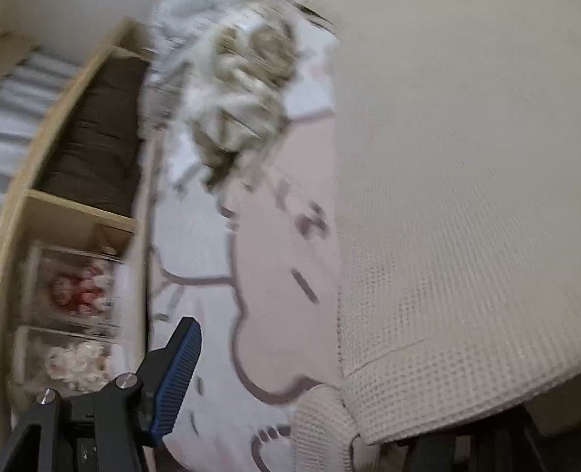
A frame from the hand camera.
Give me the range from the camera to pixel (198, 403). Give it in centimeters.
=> 27.0 centimeters
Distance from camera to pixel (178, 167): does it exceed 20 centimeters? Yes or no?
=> yes
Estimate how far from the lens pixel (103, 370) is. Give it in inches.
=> 15.5 inches
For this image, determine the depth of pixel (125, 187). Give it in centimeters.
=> 56.7 centimeters
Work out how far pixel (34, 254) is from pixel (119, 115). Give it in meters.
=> 0.435 meters
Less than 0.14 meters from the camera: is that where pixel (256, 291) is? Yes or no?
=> no
